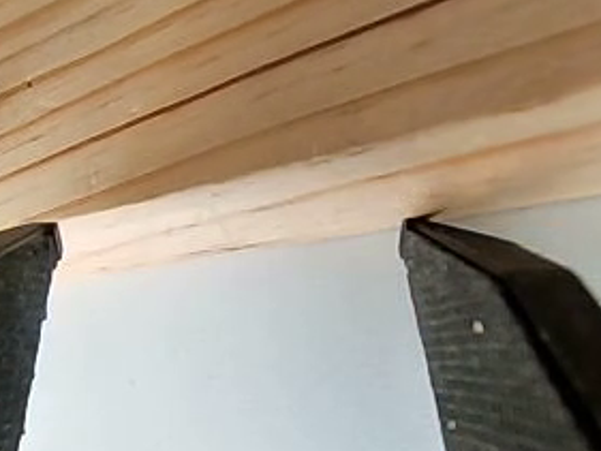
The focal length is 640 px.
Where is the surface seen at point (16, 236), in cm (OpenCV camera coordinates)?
(-4.0, 0.2, 8.7)

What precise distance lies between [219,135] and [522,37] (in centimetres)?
4.1

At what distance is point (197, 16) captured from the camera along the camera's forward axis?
0.10 m

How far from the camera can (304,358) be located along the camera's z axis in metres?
0.11

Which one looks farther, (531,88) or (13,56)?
(13,56)

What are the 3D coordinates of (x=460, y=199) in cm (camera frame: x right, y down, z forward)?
(2.3, -0.4, 9.7)

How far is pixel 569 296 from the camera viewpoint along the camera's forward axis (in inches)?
2.87

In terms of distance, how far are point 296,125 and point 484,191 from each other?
0.091 feet

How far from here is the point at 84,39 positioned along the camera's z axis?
0.11 meters

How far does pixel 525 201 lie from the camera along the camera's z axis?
0.318ft

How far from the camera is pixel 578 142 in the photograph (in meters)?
0.08

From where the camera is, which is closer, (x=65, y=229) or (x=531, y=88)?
(x=531, y=88)

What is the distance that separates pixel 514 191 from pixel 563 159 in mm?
10

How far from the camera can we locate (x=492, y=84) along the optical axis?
0.08 meters

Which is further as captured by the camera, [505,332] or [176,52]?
[176,52]

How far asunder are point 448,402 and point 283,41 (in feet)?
0.18

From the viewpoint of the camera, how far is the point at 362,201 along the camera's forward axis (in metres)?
0.10

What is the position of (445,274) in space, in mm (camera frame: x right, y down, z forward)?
(18, 6, 86)

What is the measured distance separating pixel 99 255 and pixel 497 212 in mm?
71

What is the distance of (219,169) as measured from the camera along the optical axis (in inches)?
3.63
